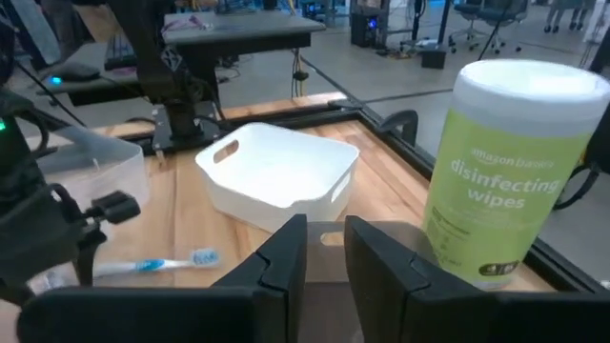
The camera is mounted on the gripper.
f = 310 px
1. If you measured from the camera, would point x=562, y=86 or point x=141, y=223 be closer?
point x=562, y=86
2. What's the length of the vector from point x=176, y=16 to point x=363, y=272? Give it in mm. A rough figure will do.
approximately 1308 millimeters
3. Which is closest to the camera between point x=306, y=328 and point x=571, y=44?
point x=306, y=328
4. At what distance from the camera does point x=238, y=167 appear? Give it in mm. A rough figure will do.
approximately 494 millimeters
